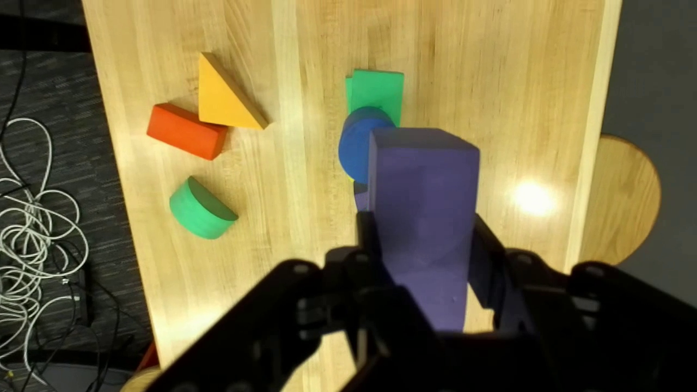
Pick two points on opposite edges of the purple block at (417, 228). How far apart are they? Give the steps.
Physical size: about 3.7 cm
Opposite edges: (376, 226), (472, 231)
Apparent size = sqrt((472 - 376)^2 + (231 - 226)^2) = 96 px
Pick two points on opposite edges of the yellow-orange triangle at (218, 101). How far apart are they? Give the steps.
Physical size: about 5.7 cm
Opposite edges: (199, 118), (238, 85)
Apparent size = sqrt((238 - 199)^2 + (118 - 85)^2) = 51 px
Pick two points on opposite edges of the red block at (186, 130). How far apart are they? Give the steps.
Physical size: about 4.4 cm
Opposite edges: (179, 148), (194, 113)
Apparent size = sqrt((194 - 179)^2 + (148 - 113)^2) = 38 px
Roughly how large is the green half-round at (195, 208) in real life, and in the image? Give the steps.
Physical size: about 7.6 cm
Opposite edges: (175, 191), (224, 232)
Apparent size = sqrt((224 - 175)^2 + (232 - 191)^2) = 64 px
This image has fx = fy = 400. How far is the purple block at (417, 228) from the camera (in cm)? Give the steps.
Distance from the camera = focal length * physical size / apparent size = 400 * 3.7 / 96 = 15.4 cm
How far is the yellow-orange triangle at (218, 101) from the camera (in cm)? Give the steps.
Distance from the camera = focal length * physical size / apparent size = 400 * 5.7 / 51 = 44.7 cm
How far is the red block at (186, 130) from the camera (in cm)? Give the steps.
Distance from the camera = focal length * physical size / apparent size = 400 * 4.4 / 38 = 46.3 cm
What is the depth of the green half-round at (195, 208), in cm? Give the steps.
Distance from the camera = focal length * physical size / apparent size = 400 * 7.6 / 64 = 47.5 cm
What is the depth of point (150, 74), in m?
0.465
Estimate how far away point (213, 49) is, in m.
0.458
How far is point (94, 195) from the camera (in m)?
1.349
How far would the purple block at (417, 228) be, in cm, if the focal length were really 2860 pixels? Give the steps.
Distance from the camera = focal length * physical size / apparent size = 2860 * 3.7 / 96 = 110.2 cm
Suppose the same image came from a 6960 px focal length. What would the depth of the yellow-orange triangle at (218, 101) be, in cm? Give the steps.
Distance from the camera = focal length * physical size / apparent size = 6960 * 5.7 / 51 = 777.9 cm
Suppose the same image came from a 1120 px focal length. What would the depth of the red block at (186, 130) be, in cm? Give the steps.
Distance from the camera = focal length * physical size / apparent size = 1120 * 4.4 / 38 = 129.7 cm
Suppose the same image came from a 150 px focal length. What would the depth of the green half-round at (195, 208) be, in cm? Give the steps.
Distance from the camera = focal length * physical size / apparent size = 150 * 7.6 / 64 = 17.8 cm
